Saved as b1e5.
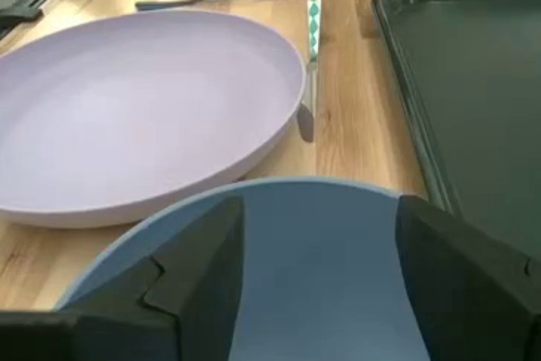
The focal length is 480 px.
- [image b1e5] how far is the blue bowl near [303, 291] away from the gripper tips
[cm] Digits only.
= 9.3
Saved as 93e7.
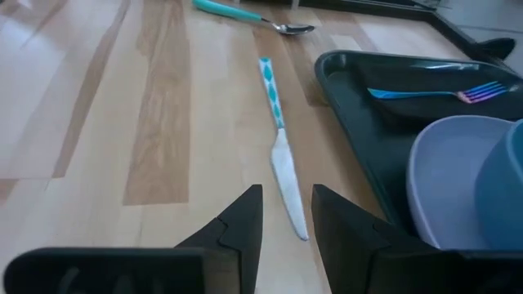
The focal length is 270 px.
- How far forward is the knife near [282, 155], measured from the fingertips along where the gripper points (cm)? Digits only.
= 12.9
